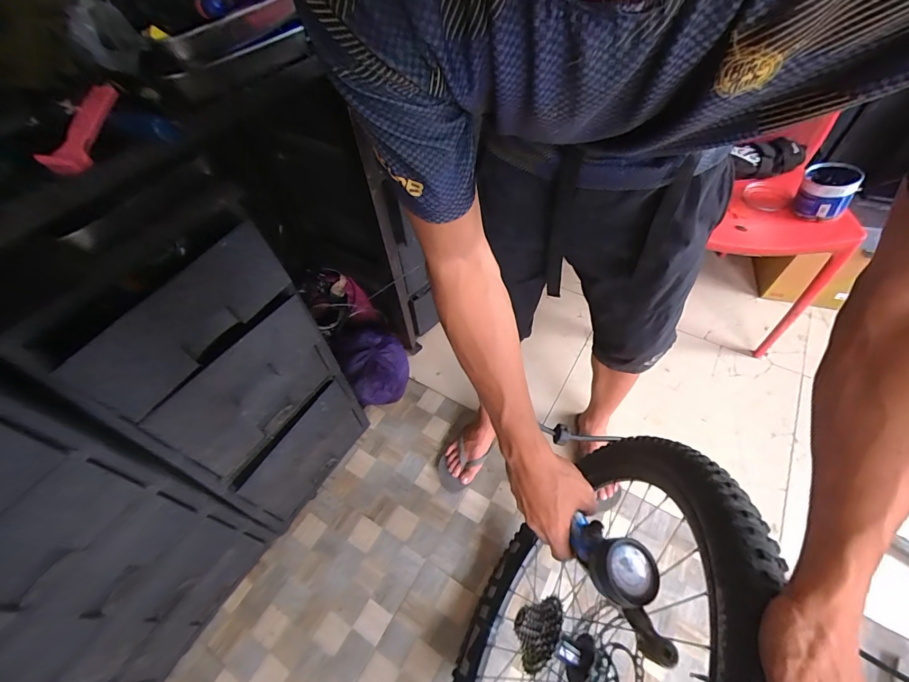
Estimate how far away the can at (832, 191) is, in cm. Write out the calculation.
Edge pixels: (797, 191), (859, 190)
Actual span across the view ≈ 14.8 cm
Apparent span = √((859 − 797)² + (191 − 190)²) = 62 px
Focal length ≈ 390 px
Depth = focal length × actual span ÷ apparent span = 390 × 14.8 ÷ 62 = 93.1 cm
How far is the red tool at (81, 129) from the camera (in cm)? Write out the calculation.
Edge pixels: (117, 90), (49, 170)
Actual span across the view ≈ 11.9 cm
Apparent span = √((117 − 49)² + (170 − 90)²) = 105 px
Depth = focal length × actual span ÷ apparent span = 390 × 11.9 ÷ 105 = 44.2 cm
